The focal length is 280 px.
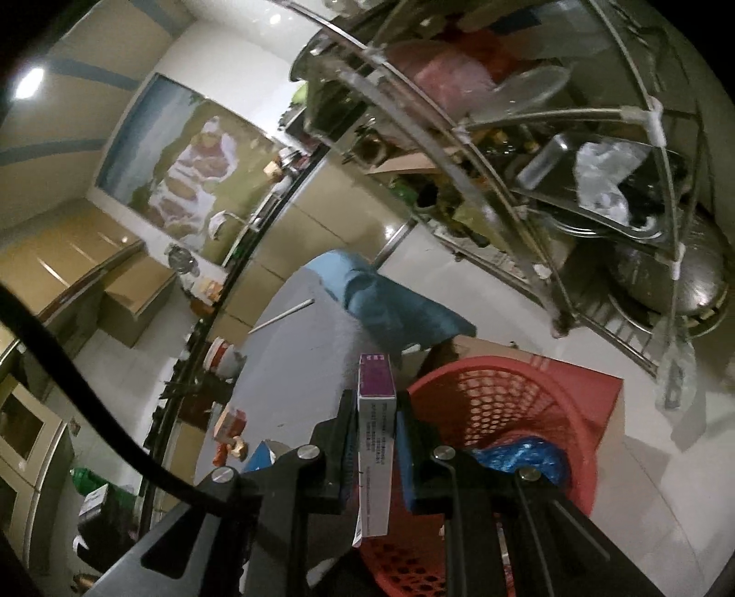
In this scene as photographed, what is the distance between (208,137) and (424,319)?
7.461 ft

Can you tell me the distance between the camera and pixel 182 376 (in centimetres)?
109.5

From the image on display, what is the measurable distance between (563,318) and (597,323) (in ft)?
0.38

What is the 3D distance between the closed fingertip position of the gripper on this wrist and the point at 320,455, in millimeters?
53

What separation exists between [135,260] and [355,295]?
90.79 inches

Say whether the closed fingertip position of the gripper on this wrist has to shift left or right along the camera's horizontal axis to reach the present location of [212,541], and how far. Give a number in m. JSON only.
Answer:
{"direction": "left", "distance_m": 0.039}

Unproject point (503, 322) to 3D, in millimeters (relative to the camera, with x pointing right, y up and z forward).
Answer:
(448, 5, 893)

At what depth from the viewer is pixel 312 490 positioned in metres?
0.07

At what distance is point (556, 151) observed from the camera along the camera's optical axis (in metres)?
0.37

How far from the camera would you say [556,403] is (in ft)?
0.56

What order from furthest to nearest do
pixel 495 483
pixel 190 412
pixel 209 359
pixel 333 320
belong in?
1. pixel 190 412
2. pixel 209 359
3. pixel 333 320
4. pixel 495 483

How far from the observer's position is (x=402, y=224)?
171.5cm

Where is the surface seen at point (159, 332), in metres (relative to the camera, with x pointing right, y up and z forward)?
(-1.684, -0.072, 1.762)

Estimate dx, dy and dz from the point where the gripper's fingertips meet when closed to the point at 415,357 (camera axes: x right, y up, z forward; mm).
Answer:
(66, -16, 300)

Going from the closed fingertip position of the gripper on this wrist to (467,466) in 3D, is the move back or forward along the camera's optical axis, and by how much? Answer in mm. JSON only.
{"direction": "back", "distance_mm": 57}

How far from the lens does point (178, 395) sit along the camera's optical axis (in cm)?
100.8

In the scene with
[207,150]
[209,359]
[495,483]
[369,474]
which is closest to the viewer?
[495,483]

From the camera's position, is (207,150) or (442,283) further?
(207,150)

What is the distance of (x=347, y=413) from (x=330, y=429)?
0.01 meters

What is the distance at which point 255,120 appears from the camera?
5.187 ft

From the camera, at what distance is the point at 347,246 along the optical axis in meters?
1.70

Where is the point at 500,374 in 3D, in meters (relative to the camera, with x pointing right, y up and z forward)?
(0.116, -0.046, 0.233)

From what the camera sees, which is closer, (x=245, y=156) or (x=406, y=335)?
(x=406, y=335)

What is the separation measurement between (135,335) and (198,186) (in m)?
1.23

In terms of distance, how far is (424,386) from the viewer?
28.3 centimetres

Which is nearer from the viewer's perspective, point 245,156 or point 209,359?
point 209,359

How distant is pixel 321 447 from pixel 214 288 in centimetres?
242.4
